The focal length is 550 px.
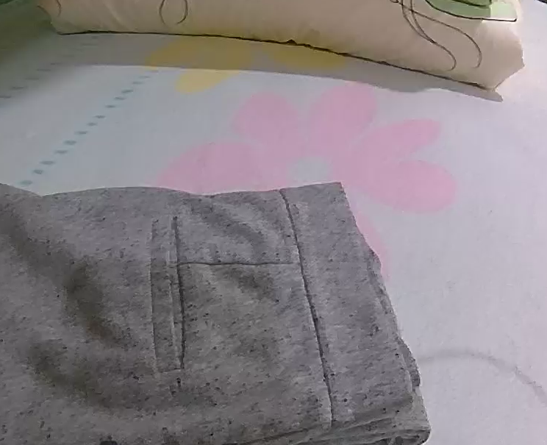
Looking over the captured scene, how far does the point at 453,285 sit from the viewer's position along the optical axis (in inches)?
14.25

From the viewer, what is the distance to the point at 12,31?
0.81 meters

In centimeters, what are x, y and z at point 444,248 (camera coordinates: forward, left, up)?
(39.0, -12.4, -1.5)

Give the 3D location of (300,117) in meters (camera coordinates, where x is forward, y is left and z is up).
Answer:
(0.533, -0.028, 0.102)

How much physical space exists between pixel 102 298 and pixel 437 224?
25.5 cm

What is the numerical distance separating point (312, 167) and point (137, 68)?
294mm

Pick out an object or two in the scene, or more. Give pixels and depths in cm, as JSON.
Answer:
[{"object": "pants", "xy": [142, 340], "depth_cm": 26.1}]

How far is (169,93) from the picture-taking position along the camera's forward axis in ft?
1.89

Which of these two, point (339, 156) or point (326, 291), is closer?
point (326, 291)

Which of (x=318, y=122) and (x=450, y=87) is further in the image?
(x=450, y=87)

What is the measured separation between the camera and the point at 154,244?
312mm

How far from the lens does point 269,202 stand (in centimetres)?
35.0

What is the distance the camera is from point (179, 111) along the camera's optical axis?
1.778 ft

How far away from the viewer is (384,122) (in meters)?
0.53

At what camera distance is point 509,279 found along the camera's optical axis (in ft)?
1.21

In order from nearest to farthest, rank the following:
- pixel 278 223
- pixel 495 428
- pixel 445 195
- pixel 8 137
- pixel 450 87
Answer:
pixel 495 428, pixel 278 223, pixel 445 195, pixel 8 137, pixel 450 87

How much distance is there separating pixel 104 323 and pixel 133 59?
480mm

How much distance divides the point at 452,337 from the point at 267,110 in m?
0.30
